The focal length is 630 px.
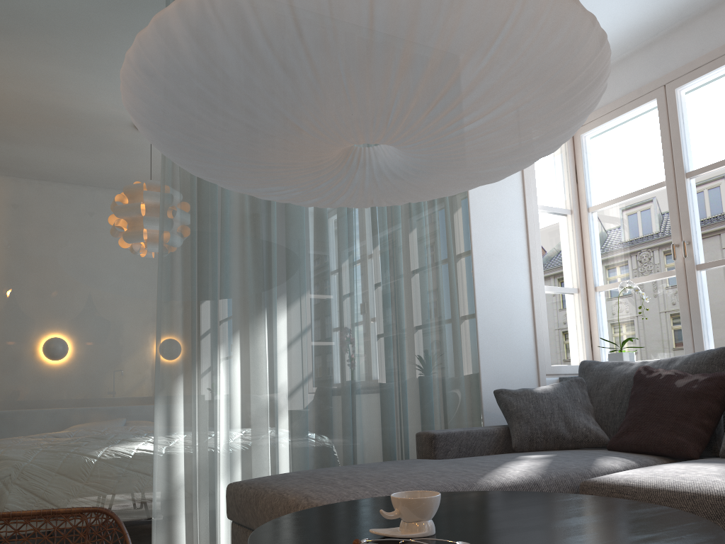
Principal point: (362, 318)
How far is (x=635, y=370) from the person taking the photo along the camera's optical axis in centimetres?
307

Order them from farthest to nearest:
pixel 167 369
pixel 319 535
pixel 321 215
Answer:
pixel 321 215 → pixel 167 369 → pixel 319 535

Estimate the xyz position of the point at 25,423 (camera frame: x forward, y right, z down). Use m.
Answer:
(2.43, -1.31, 0.40)

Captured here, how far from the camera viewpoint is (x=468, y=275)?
3.64 m

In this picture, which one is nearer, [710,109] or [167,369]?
[167,369]

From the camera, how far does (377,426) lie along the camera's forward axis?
320cm

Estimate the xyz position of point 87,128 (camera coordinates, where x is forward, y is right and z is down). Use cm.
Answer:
(270, -118, -82)

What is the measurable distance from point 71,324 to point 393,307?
157 centimetres

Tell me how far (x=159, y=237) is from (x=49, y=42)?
0.93m

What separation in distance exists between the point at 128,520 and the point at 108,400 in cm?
50

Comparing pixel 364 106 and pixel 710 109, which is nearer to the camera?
pixel 364 106

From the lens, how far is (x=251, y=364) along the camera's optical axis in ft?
9.57

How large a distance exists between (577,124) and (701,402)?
1361 millimetres

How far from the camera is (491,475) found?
2.21 metres

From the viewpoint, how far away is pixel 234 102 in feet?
5.25

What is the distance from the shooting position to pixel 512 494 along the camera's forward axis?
5.03 feet

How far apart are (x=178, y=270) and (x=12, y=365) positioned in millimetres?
764

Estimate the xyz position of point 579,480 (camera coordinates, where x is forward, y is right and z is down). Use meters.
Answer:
(2.29, 0.79, 0.59)

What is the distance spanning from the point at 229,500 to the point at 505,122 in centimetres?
176

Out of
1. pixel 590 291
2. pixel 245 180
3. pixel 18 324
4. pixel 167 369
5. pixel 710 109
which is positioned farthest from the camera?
pixel 710 109

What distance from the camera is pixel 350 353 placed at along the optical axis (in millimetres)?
3183

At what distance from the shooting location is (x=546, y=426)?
9.89 feet

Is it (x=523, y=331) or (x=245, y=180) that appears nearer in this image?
(x=245, y=180)
